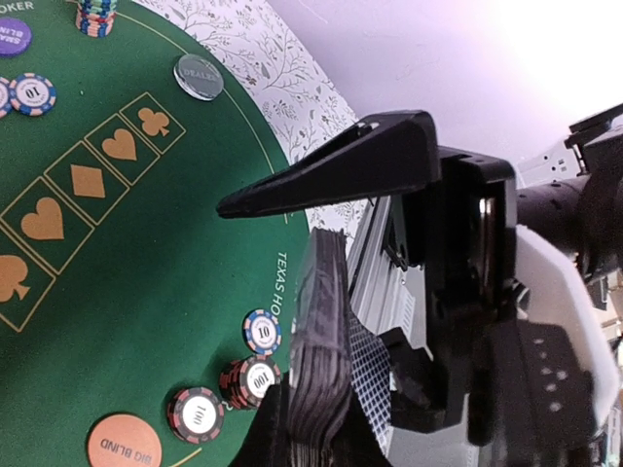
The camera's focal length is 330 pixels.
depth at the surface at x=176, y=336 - 21.4 centimeters
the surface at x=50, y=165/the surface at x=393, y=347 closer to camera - the surface at x=393, y=347
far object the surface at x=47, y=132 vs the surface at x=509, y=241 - the surface at x=47, y=132
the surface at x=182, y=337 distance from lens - 21.7 centimeters
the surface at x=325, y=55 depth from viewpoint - 65.7 centimeters
